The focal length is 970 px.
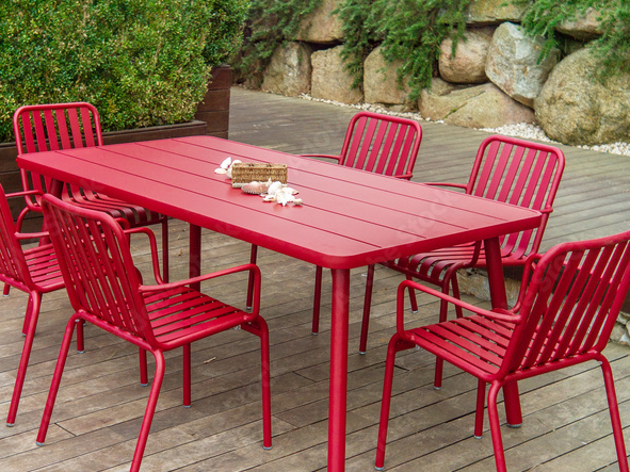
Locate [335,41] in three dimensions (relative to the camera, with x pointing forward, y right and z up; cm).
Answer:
(1016, 20, 201)

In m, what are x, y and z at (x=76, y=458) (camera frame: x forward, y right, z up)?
(2.99, -0.75, -0.69)

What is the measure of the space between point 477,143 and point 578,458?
4.94 meters

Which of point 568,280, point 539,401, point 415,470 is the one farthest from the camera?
point 539,401

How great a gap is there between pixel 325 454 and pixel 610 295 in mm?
1028

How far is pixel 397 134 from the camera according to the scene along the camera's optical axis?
14.3 feet

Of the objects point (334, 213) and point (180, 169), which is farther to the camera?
point (180, 169)

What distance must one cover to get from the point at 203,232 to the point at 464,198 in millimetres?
2654

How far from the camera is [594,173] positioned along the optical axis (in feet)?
22.3

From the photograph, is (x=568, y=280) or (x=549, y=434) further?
(x=549, y=434)

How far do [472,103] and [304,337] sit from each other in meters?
5.11

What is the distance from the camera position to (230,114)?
912cm

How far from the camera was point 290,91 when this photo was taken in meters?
10.6

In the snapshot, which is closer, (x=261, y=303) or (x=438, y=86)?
(x=261, y=303)

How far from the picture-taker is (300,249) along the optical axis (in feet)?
8.94

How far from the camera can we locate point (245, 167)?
136 inches

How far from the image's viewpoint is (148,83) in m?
5.82

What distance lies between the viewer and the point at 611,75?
25.2 feet

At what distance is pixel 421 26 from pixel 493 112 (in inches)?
41.1

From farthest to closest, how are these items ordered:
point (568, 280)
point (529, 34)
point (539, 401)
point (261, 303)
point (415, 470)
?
point (529, 34) > point (261, 303) > point (539, 401) > point (415, 470) > point (568, 280)

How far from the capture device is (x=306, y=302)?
4.59 metres

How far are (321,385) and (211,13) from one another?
12.0ft

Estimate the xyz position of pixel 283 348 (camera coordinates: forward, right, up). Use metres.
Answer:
(3.98, -0.13, -0.46)
